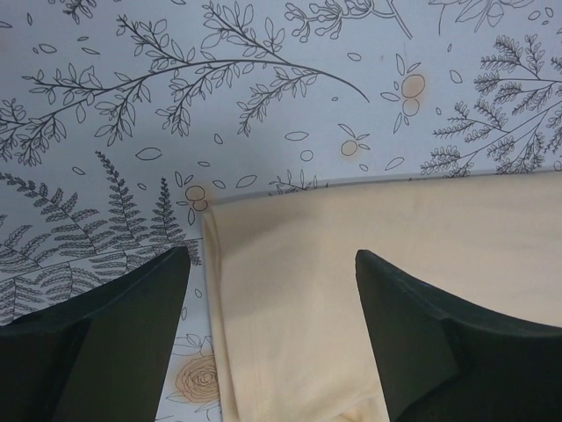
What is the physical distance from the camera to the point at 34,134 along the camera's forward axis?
133 mm

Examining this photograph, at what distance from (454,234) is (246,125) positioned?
149mm

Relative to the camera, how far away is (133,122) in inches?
5.54

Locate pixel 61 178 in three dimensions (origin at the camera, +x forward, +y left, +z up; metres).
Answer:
(0.143, 0.089, 0.015)

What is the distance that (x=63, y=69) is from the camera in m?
0.13

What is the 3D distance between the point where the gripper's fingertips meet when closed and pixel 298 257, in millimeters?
46

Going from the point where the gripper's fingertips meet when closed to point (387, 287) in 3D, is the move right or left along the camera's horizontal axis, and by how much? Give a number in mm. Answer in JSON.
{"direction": "right", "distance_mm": 37}

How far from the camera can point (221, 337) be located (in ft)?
0.66

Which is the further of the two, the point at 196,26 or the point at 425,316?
the point at 196,26

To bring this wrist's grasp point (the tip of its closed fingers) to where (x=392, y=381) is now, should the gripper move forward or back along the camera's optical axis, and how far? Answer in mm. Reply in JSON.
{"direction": "back", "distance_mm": 46}

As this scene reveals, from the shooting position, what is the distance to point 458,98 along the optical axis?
17.6cm

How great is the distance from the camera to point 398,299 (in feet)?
0.32

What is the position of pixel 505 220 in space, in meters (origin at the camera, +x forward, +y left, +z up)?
(0.221, -0.150, -0.004)

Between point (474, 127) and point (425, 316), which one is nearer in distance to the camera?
point (425, 316)

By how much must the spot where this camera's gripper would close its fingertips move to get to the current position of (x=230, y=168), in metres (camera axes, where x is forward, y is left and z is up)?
(0.011, 0.019, 0.039)

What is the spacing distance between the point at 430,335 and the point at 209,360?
163 mm

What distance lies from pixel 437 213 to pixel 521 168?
0.06 m

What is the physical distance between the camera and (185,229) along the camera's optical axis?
16.8 centimetres

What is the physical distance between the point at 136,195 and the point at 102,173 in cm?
1.7

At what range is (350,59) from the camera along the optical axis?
15.3 centimetres

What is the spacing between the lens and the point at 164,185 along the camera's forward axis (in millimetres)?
155

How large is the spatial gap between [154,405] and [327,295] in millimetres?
123

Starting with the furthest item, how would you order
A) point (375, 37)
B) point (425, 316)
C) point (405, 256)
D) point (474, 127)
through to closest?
point (405, 256), point (474, 127), point (375, 37), point (425, 316)

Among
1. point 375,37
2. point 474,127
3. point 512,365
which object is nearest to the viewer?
point 512,365

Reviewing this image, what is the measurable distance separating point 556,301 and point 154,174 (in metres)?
0.31

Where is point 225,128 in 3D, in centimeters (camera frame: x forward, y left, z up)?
(15.2, 2.2, 3.8)
